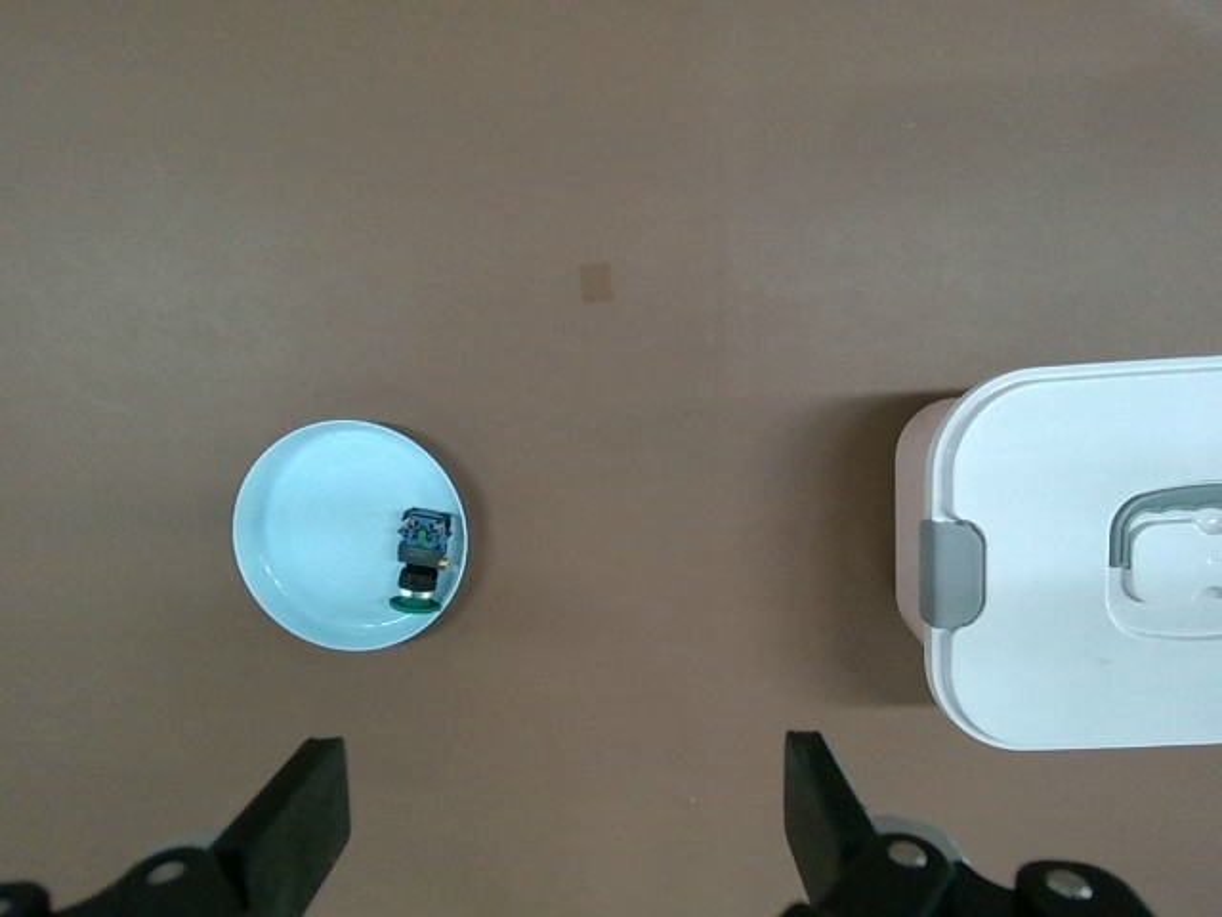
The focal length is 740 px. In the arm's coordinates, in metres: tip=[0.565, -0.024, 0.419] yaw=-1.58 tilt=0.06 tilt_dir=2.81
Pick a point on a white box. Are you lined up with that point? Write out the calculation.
White box: pixel (1070, 554)
Spot straight below the gripper: (613, 470)
Error right in the image: about 0.272 m
Error up in the image: about -0.033 m
Image right, in the arm's axes = (cos(yaw), sin(yaw)) = (cos(-1.58), sin(-1.58)) = (-0.009, -1.000)
Image up, in the arm's axes = (-sin(yaw), cos(yaw)) = (1.000, -0.009)
Move = error right * image right + error up * image up = 0.272 * (-0.009, -1.000) + (-0.033) * (1.000, -0.009) = (-0.035, -0.272) m
Target = tip + move = (0.565, -0.024) + (-0.035, -0.272) = (0.530, -0.296) m
Distance to move = sqrt((-0.035)^2 + (-0.272)^2) = 0.274 m
Lined up (within 0.02 m)? 0.274 >= 0.02, so no
